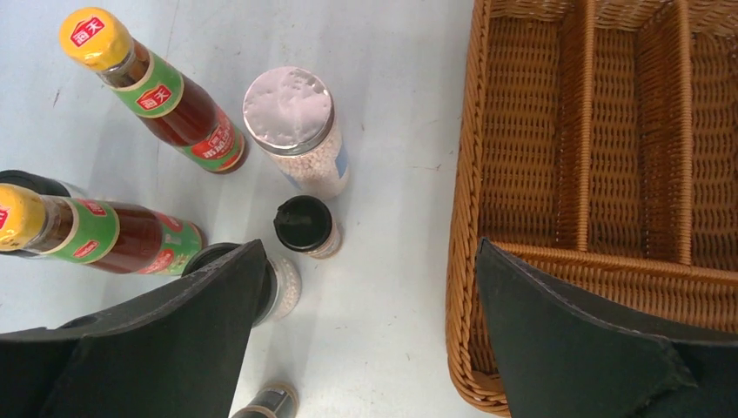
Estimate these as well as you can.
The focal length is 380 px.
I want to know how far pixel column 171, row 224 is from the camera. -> The depth is 31 cm.
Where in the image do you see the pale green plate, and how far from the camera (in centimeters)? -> I don't see the pale green plate anywhere in the frame.
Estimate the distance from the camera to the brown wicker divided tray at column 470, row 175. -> Maybe 31 cm.
